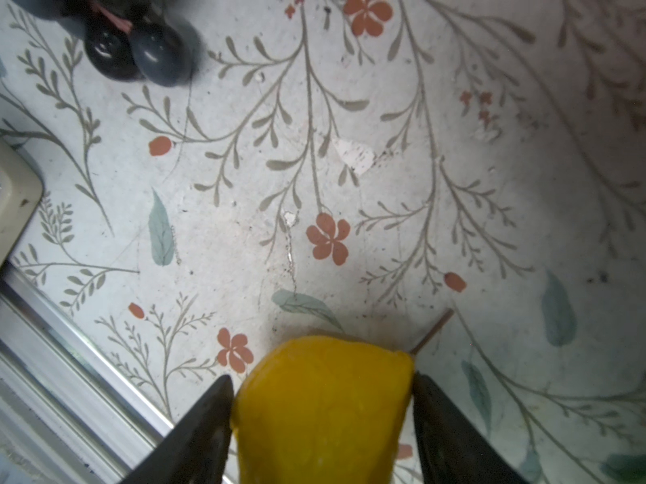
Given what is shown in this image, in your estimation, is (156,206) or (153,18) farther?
(156,206)

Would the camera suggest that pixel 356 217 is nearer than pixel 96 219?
Yes

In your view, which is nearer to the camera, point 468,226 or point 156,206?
point 468,226

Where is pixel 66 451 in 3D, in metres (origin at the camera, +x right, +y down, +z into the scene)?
(-0.137, 0.105, 0.149)

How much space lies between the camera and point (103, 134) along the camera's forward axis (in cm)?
11.5

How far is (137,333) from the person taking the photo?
0.129 metres

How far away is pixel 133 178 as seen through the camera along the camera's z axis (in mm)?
116

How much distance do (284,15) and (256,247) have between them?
8.0cm

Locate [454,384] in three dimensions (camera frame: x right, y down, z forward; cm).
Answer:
(5.1, 5.2, 10.5)

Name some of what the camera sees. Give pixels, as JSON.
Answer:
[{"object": "small yellow lemon", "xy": [320, 398]}]

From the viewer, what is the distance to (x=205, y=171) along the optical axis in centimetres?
11.0

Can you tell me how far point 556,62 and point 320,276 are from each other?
0.334 ft

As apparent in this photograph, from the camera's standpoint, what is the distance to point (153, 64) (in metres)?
0.092

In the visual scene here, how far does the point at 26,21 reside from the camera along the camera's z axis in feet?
0.371

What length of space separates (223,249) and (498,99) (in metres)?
0.112

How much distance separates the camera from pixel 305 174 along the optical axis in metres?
0.103

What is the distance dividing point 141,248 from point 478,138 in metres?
0.141

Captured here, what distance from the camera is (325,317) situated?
0.363 feet
